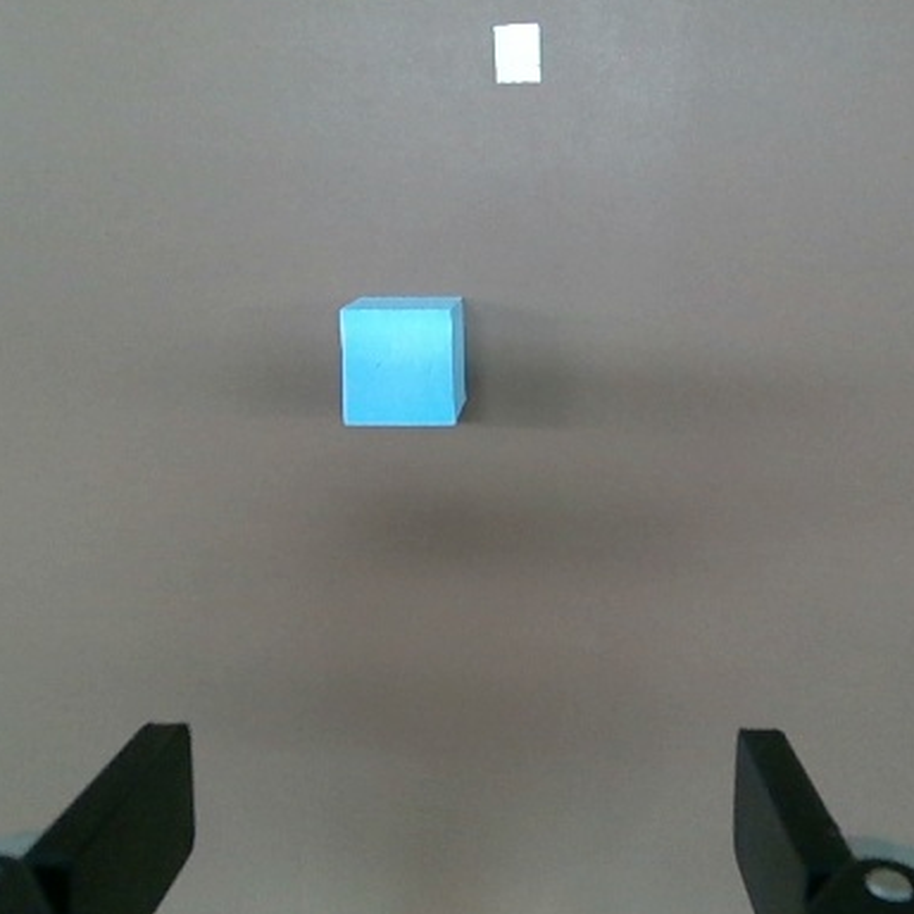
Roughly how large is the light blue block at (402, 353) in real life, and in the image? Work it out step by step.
Physical span ≈ 6.8 cm
Endpoints: (401, 299), (405, 428)
Span in the image = √((405 - 401)² + (428 - 299)²) = 129 px
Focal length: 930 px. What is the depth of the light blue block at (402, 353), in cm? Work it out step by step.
Depth = focal length × physical span / span in the image = 930 × 6.8 / 129 = 49.0 cm
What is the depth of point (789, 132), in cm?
50.9
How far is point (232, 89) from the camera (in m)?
0.508
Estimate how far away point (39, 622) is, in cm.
58.6
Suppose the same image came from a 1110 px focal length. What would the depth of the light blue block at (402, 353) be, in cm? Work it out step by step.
Depth = focal length × physical span / span in the image = 1110 × 6.8 / 129 = 58.5 cm
